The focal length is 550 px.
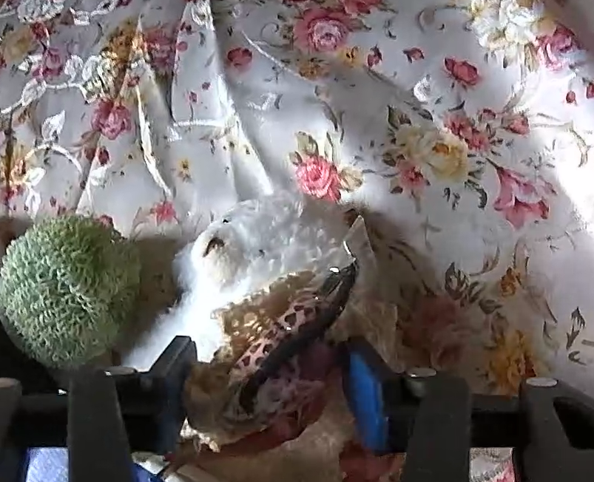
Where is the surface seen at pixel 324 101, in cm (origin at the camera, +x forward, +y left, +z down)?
(22.2, -1.1, -5.7)

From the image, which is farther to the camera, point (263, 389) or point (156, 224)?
point (156, 224)

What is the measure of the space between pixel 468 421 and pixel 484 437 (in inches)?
0.63

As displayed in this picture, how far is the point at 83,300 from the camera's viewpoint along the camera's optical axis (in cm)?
19.0

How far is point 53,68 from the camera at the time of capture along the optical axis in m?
0.277

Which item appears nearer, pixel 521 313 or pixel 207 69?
pixel 521 313

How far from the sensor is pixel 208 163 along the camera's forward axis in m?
0.236

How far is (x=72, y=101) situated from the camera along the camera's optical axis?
26.6 centimetres

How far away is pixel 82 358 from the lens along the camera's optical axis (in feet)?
0.652

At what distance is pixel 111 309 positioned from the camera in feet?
0.645

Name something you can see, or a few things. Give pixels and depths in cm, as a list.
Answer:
- white fluffy plush [258,237]: 15.6 cm
- green ball [69,289]: 18.9 cm

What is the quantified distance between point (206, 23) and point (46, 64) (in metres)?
0.101

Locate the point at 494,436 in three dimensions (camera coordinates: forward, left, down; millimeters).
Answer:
(91, -36, 35)

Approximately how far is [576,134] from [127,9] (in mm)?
236

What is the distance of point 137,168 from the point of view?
0.799ft

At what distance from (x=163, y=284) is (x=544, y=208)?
0.493 feet

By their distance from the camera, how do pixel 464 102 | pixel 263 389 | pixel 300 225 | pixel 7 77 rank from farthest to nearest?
pixel 7 77 > pixel 464 102 > pixel 300 225 > pixel 263 389

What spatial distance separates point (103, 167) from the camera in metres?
0.247
